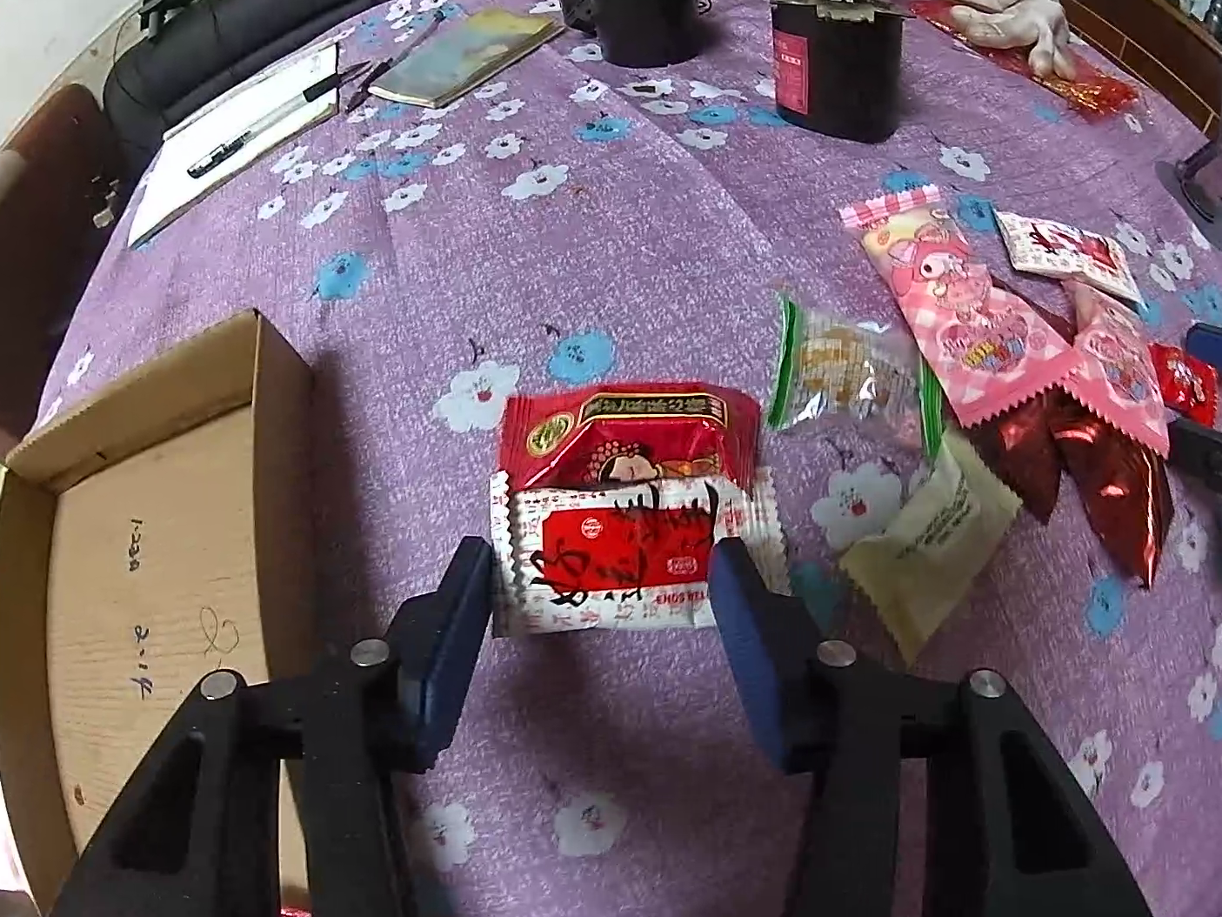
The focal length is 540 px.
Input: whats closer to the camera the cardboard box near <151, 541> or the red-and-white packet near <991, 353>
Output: the red-and-white packet
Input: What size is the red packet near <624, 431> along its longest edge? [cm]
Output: Maybe 6.9 cm.
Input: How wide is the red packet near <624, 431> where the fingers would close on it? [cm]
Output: Best guess: 2.5 cm.
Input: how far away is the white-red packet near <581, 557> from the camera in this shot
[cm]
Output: 12.2 cm.
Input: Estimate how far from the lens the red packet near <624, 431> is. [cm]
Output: Close to 12.9 cm.
